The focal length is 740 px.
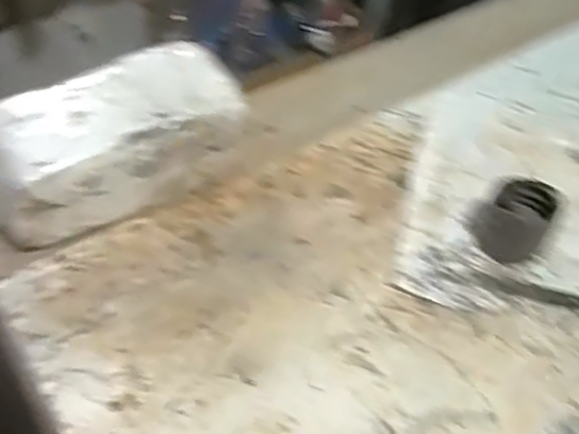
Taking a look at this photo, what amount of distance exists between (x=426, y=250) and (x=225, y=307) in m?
0.200

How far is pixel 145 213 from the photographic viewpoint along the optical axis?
72.8cm

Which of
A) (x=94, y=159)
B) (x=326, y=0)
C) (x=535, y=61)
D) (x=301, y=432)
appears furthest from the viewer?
(x=326, y=0)

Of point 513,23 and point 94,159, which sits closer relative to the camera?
point 94,159

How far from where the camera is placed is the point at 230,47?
158.0cm

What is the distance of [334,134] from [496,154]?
17.8 centimetres

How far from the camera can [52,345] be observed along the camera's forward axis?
62.4 cm

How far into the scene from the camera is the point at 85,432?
57.9 cm

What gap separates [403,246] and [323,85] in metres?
0.283

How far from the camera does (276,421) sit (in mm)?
592

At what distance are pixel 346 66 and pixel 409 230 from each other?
304 mm

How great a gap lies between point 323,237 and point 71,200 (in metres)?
0.241

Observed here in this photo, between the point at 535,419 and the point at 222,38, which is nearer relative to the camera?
the point at 535,419

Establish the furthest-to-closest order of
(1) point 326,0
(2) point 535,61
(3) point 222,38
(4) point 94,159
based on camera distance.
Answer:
(1) point 326,0 → (3) point 222,38 → (2) point 535,61 → (4) point 94,159

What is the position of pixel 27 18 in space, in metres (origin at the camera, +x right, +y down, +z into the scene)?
(-0.564, -0.427, 1.565)

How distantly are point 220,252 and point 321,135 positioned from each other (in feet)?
0.736

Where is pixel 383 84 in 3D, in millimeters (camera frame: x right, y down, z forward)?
(117, -166, 930)

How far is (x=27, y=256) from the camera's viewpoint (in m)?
0.691

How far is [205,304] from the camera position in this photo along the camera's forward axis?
0.658 m

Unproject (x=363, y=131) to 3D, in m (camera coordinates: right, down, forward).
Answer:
(0.083, -0.096, 0.836)

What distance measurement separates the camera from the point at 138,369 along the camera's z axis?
61.1 cm

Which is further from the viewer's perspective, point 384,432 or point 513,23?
point 513,23

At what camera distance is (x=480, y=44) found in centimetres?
97.3
